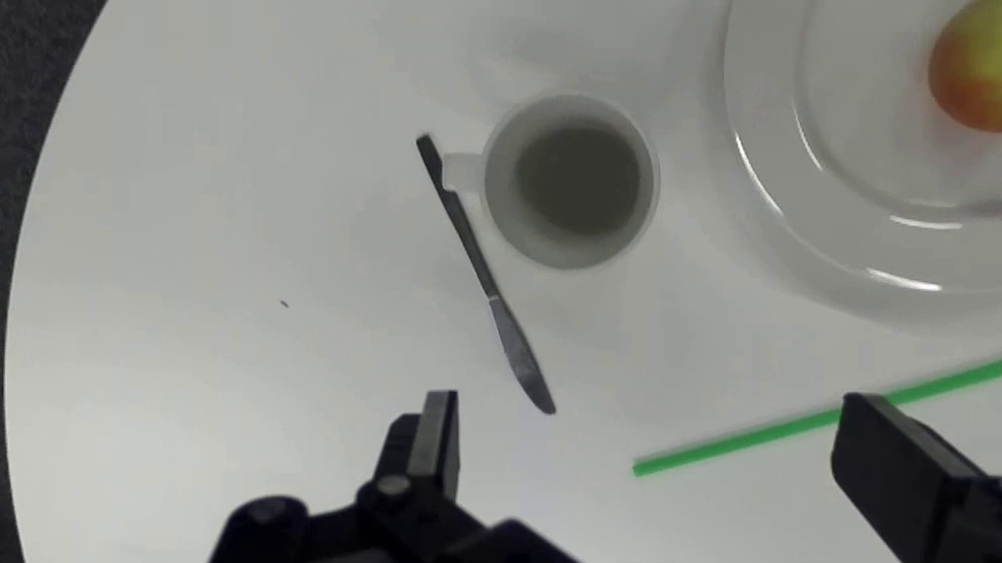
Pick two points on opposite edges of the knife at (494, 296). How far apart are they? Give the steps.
Actual size ≈ 20.1 cm
Opposite edges: (425, 134), (544, 411)
Size in the image = √((544 - 425)² + (411 - 134)²) = 301 px
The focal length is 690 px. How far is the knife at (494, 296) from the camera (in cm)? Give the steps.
Distance = focal length × actual size / size in the image = 690 × 20.1 / 301 = 46.1 cm
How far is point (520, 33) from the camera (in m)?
0.425
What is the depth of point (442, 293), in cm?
47.3
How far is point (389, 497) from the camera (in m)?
0.110
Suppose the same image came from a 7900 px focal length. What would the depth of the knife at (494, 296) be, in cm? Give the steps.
Distance = focal length × actual size / size in the image = 7900 × 20.1 / 301 = 527.5 cm
